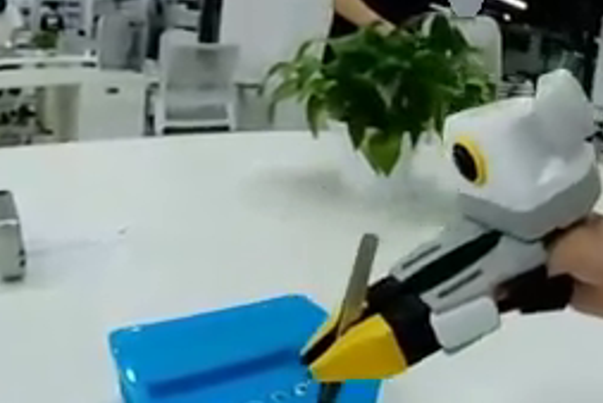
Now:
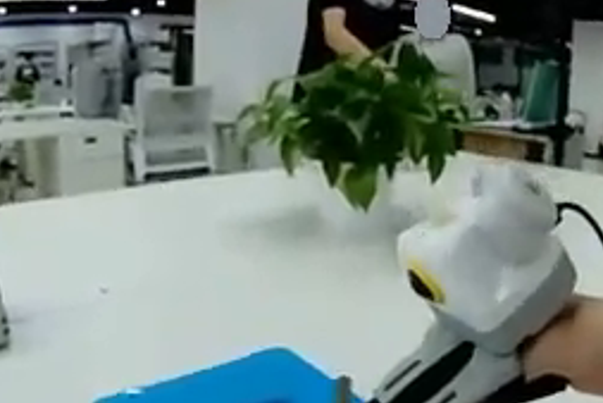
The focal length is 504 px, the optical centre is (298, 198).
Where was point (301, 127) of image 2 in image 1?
[329, 88]
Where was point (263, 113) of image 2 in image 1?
[292, 71]
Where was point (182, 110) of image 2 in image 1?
[206, 68]
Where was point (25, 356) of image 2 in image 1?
[40, 289]
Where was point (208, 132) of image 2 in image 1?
[230, 91]
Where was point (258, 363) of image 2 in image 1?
[274, 309]
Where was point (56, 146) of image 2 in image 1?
[76, 95]
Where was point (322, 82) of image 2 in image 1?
[353, 46]
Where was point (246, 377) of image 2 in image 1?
[265, 321]
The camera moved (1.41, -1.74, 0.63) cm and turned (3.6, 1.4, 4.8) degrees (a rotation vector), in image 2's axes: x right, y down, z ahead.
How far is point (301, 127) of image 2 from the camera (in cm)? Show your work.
Match in image 1: (329, 88)
Lens distortion: small
With the camera's turn undone = (329, 88) rotated by (-3.6, -1.4, -4.8) degrees = (308, 119)
Disparity in y = 119 − 127 = -8 px, too small to triangulate
Estimated depth ≈ 82.3 cm
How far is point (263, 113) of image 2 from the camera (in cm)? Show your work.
Match in image 1: (292, 71)
Lens distortion: small
With the camera's turn undone = (292, 71) rotated by (-3.6, -1.4, -4.8) degrees = (271, 106)
Disparity in x = 271 − 263 = 8 px, too small to triangulate
Estimated depth ≈ 86.3 cm
